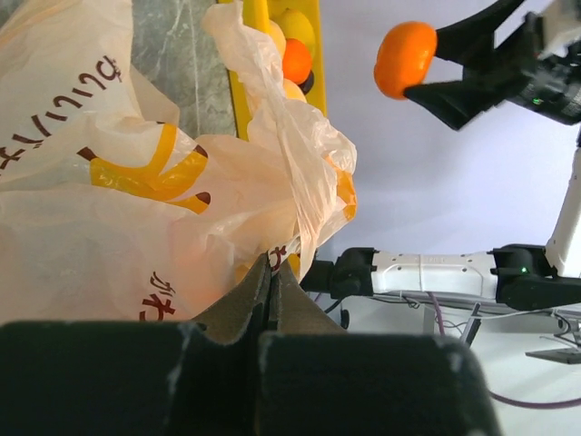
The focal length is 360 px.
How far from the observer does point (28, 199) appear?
16.4 cm

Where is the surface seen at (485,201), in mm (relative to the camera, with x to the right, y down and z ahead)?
(450, -44, 810)

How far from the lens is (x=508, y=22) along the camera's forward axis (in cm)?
59.3

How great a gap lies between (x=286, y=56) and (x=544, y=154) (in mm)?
600

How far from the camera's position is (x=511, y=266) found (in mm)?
537

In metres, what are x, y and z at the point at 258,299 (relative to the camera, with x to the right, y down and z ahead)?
(-0.008, 0.021, 0.096)

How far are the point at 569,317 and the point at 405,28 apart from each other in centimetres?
85.1

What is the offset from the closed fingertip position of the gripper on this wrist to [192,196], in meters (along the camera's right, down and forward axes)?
(-0.043, -0.030, 0.032)

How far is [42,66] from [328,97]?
0.686 m

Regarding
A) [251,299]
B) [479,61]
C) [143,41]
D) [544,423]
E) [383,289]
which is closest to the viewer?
[251,299]

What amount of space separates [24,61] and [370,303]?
3.550 ft

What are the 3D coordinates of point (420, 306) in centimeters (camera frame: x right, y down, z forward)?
(39.4, 25.8, 106.0)

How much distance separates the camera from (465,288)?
0.567 m

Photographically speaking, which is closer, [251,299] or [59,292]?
[251,299]

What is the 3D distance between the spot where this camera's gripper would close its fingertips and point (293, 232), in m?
0.020

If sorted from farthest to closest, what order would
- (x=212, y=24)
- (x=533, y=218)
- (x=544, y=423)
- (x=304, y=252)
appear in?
1. (x=544, y=423)
2. (x=533, y=218)
3. (x=212, y=24)
4. (x=304, y=252)

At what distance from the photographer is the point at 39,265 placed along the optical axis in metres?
0.161

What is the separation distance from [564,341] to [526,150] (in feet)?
1.694

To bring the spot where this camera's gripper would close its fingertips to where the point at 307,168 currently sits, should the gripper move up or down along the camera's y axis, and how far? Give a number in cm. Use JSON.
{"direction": "up", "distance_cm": 4.1}

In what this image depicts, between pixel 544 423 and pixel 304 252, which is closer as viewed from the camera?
pixel 304 252

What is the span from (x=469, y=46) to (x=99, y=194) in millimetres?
458

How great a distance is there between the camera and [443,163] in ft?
2.612

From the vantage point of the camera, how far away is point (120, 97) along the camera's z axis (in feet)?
0.617

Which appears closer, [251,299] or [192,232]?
[251,299]

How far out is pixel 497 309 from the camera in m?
0.886

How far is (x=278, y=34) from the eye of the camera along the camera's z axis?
0.418 metres

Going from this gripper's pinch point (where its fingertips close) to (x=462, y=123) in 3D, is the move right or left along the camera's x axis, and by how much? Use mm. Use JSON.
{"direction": "right", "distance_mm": 210}
